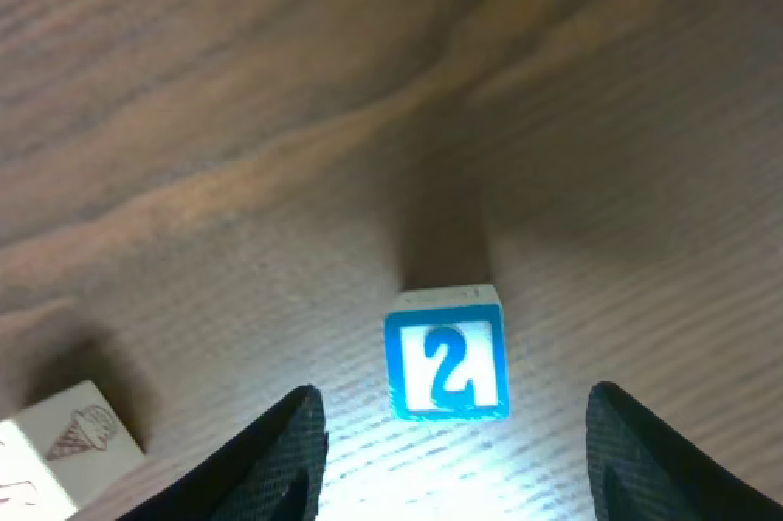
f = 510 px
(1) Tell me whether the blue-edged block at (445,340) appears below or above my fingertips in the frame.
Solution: above
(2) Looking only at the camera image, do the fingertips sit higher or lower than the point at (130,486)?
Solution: higher
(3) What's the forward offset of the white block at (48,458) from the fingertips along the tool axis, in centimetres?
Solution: 2.3 centimetres
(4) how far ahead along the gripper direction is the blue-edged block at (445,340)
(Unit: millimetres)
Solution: 30 millimetres
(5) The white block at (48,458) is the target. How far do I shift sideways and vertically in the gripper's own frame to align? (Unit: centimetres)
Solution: 10.5 centimetres to the left, 3.6 centimetres down
